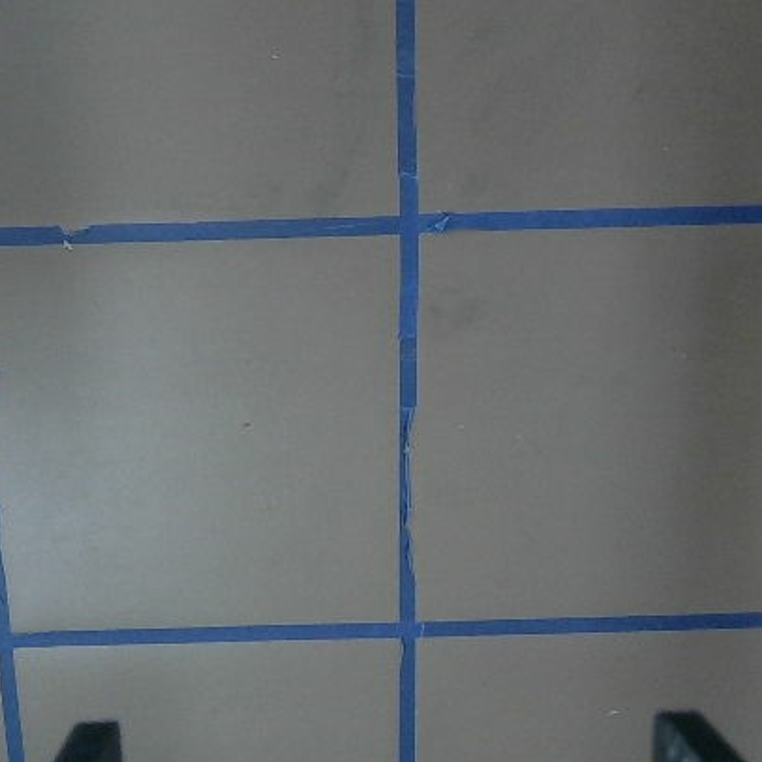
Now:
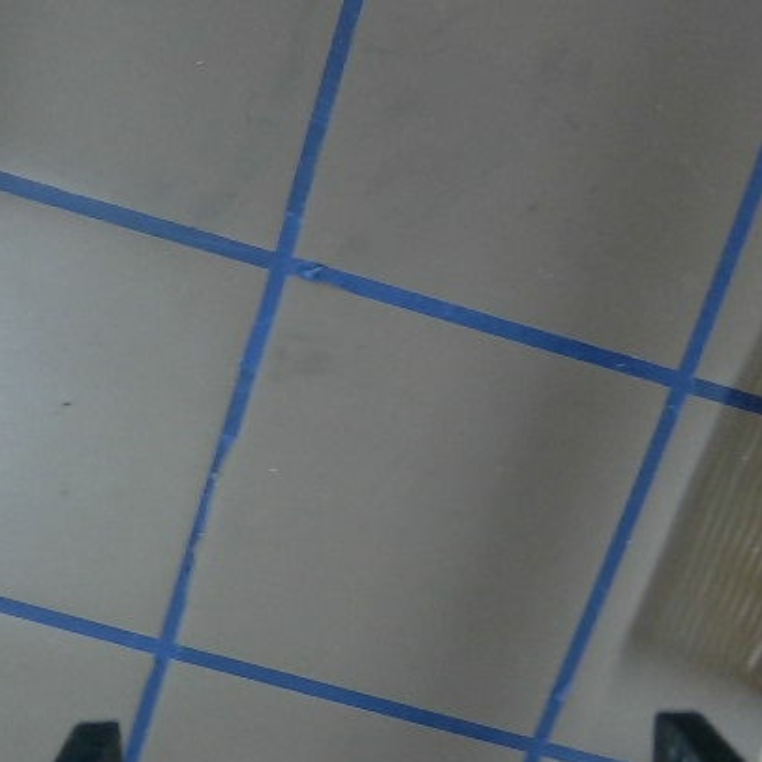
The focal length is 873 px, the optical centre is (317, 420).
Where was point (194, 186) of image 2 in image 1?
[304, 178]
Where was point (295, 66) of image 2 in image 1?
[368, 29]
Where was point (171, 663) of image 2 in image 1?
[419, 641]
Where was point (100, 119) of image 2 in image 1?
[198, 143]
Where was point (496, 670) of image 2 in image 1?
[736, 556]
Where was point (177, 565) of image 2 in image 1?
[393, 547]
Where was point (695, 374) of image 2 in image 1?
out of view
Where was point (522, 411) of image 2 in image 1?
[689, 292]
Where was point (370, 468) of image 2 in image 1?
[554, 395]
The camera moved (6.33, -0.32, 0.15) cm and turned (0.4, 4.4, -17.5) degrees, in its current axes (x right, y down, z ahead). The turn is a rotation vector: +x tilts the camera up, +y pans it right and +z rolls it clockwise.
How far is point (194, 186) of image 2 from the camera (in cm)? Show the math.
Match in image 1: (304, 178)
Lens distortion: small
Without the rotation = (304, 178) rotated by (-0.4, -4.4, 17.5) degrees = (310, 181)
Shift in x = 310 - 194 = 116 px
Pixels from centre = 310 - 317 = -7 px
Depth = (focal length * move right - pixels from centre * move ahead) / shift = (873 * 6.33 - (-7) * 0.15) / 116 = (5526.09 - (-1.05)) / 116 = 5527.14 / 116 = 47.6 cm
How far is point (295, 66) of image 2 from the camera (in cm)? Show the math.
Match in image 1: (368, 29)
Lens distortion: small
Without the rotation = (368, 29) rotated by (-0.4, -4.4, 17.5) degrees = (415, 62)
Shift in x = 415 - 295 = 120 px
Pixels from centre = 415 - 317 = 98 px
Depth = (focal length * move right - pixels from centre * move ahead) / shift = (873 * 6.33 - 98 * 0.15) / 120 = (5526.09 - 14.7) / 120 = 5511.39 / 120 = 45.9 cm
